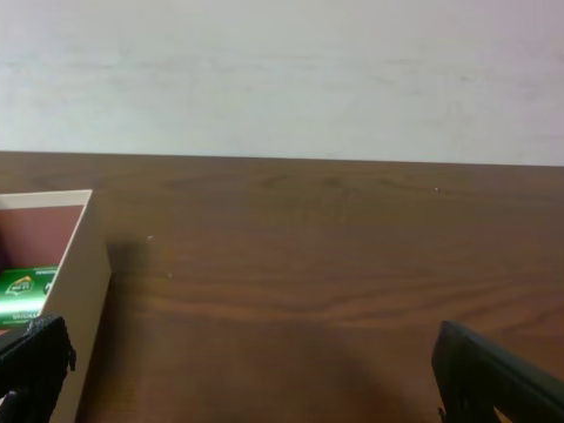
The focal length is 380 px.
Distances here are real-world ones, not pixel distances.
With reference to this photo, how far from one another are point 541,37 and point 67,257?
623mm

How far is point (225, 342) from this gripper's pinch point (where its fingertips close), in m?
0.22

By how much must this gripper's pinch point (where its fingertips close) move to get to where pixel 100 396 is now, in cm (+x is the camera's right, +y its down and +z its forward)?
(-11.5, 9.3, 15.5)

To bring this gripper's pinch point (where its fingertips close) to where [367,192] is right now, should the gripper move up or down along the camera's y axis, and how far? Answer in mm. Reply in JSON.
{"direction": "up", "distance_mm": 61}

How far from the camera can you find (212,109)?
1.873 feet

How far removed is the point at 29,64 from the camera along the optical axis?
52.9 centimetres

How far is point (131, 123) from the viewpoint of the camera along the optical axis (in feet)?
1.90

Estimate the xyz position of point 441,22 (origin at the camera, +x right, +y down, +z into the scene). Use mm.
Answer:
(208, -249, 520)

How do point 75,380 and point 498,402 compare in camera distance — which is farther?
point 75,380

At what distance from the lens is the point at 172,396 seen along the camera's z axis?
0.26 meters

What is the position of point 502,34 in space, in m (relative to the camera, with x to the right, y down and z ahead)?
(0.290, -0.235, 0.531)

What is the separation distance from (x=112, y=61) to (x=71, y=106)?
0.10m

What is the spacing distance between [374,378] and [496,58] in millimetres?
478

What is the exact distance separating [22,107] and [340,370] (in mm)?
600

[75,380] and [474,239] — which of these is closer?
[75,380]

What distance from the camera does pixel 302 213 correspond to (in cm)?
47.4

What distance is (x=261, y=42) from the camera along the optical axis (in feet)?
1.72

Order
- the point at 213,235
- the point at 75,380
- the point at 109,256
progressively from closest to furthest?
the point at 75,380, the point at 109,256, the point at 213,235

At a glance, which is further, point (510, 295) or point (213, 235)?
point (213, 235)

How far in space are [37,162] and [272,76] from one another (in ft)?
1.26

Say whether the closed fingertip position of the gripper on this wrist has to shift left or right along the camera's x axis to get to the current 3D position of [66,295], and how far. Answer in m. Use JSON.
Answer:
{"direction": "left", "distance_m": 0.130}

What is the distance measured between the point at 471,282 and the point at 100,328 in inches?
13.40

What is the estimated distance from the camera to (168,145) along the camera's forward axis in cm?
59.9

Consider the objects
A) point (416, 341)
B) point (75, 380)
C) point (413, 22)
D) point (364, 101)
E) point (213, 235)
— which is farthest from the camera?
point (364, 101)

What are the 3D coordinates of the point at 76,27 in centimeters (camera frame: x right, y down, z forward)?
(-28.8, -25.9, 50.6)

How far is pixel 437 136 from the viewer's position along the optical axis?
1.976 feet

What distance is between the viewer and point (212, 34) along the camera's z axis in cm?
51.7
